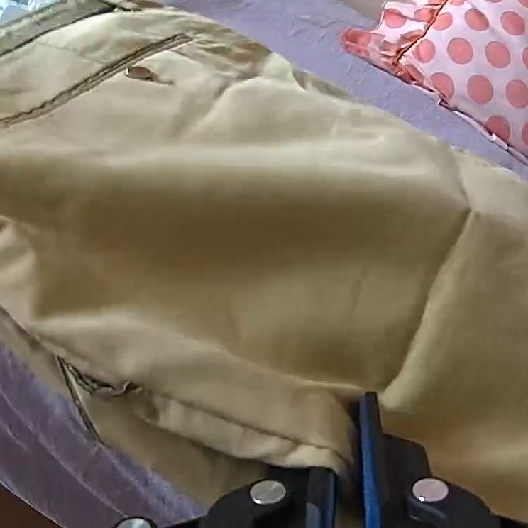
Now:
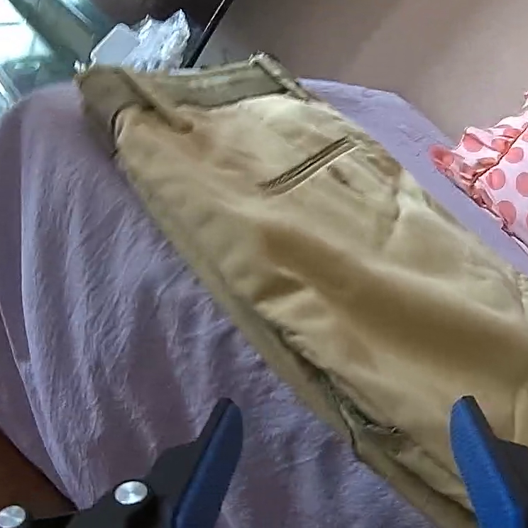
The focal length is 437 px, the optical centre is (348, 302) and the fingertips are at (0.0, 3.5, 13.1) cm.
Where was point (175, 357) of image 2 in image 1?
out of view
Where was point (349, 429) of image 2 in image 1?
[77, 399]
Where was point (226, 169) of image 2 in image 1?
out of view
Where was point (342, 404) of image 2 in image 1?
[67, 370]
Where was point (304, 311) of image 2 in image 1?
out of view
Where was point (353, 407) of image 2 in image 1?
[74, 369]
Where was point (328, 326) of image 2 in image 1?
[26, 270]
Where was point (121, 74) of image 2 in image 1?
out of view
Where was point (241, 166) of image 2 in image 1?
out of view
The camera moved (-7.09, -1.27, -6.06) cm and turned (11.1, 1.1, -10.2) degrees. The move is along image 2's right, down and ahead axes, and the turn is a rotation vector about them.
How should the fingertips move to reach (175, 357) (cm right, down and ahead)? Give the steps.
Match in image 1: out of view, so can't triangulate
Depth: about 16.2 cm
Right of the camera: about -6.8 cm
Down from the camera: about 2.2 cm
From the fingertips = (right, down, depth) - fingertips = (-6.8, 2.2, 16.2) - (0.0, 3.5, 13.1) = (-6.8, -1.3, 3.1) cm
Between the fingers? no
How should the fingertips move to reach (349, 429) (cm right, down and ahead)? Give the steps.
Match in image 1: (77, 399)
Lens distortion: too large to triangulate
Depth: about 14.2 cm
Right of the camera = (x - centre x) * depth / focal length = (349 - 348) * 14.2 / 437 = 0.0 cm
Down from the camera = (y - centre y) * depth / focal length = (429 - 302) * 14.2 / 437 = 4.1 cm
From the fingertips = (right, down, depth) - fingertips = (0.0, 4.1, 14.2) - (0.0, 3.5, 13.1) = (0.0, 0.6, 1.1) cm
Between the fingers? maybe
